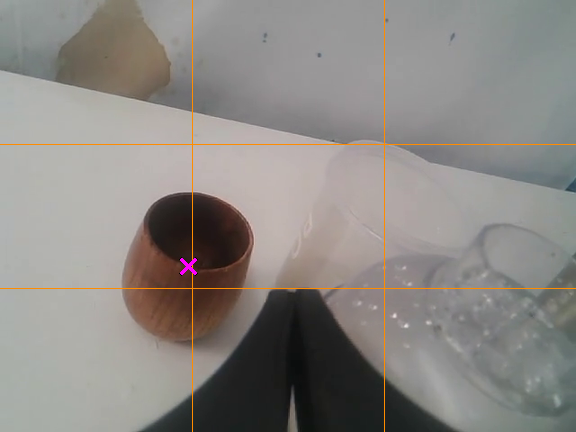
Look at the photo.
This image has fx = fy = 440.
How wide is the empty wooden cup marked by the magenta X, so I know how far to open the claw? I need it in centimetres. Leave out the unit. 7.1
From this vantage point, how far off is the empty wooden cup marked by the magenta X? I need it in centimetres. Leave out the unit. 24.3
